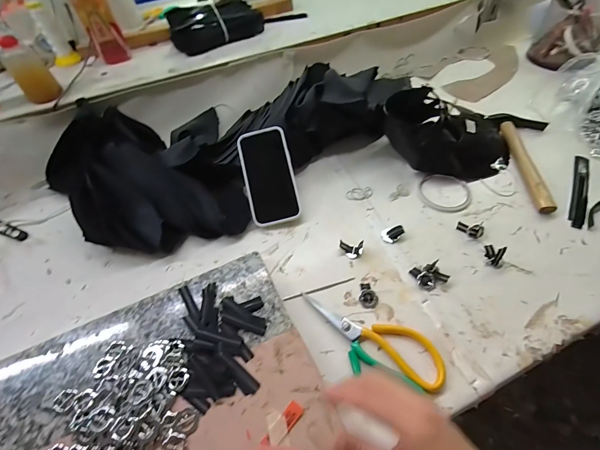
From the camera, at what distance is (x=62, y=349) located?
39.1 cm

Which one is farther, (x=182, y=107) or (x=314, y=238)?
(x=182, y=107)

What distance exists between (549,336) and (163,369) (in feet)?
1.52

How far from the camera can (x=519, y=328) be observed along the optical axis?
39.1cm

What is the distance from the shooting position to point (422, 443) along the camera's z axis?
21.9 centimetres

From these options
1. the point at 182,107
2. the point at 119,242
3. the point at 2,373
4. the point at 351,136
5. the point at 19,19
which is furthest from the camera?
the point at 19,19

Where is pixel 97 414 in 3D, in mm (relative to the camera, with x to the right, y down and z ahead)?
(-215, 201, 330)

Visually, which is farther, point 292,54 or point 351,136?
point 292,54

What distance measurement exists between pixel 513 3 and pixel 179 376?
3.625 feet

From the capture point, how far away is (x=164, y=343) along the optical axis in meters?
0.38

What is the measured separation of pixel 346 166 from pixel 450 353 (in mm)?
354

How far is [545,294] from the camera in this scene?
41.6 centimetres

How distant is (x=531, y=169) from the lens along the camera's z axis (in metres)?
0.53

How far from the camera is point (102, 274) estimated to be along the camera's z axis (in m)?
0.48

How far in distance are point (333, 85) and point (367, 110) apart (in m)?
0.07

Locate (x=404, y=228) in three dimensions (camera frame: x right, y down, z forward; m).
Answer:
(0.167, 0.005, 0.497)

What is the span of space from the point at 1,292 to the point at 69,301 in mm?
112

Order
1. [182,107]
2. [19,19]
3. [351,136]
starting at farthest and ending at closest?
[19,19], [182,107], [351,136]

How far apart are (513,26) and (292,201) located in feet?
2.72

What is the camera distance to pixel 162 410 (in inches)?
13.20

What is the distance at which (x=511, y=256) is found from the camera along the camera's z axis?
17.73 inches

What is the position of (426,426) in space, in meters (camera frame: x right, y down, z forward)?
(0.091, 0.144, 0.224)

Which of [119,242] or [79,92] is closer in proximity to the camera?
[119,242]
